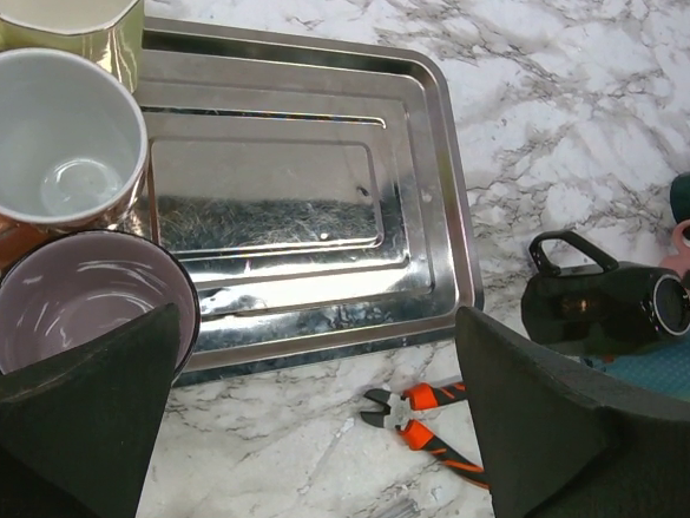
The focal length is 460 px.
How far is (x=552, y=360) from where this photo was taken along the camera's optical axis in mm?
99

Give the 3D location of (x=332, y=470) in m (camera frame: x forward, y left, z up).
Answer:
(0.336, 0.010, -0.154)

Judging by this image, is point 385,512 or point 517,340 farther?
point 385,512

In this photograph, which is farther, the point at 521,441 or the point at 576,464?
the point at 521,441

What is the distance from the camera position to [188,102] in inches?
13.19

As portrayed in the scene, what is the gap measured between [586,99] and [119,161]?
49.7 centimetres

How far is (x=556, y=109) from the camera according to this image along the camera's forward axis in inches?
19.77

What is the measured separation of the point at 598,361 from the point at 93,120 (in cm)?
45.4

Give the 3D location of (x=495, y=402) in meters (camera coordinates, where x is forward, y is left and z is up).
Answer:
(0.113, -0.037, -0.035)

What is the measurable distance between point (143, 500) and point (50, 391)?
0.250 m

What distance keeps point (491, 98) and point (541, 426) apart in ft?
1.431

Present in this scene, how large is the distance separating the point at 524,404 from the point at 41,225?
0.208m

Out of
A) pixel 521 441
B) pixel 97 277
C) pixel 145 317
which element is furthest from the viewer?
pixel 97 277

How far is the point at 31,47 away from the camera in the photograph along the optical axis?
0.665ft

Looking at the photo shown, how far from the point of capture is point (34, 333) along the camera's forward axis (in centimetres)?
23.0

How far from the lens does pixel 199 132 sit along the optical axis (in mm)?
335

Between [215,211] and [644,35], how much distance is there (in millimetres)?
606

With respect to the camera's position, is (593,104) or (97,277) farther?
(593,104)

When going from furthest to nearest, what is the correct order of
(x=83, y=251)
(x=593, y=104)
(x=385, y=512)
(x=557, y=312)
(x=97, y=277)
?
(x=593, y=104) > (x=557, y=312) > (x=385, y=512) > (x=97, y=277) > (x=83, y=251)

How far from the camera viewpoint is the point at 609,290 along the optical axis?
1.206 feet

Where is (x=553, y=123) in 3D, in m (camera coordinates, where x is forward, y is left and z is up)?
(0.496, -0.224, 0.146)

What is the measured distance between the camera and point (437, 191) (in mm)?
414

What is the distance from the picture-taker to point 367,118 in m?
0.398
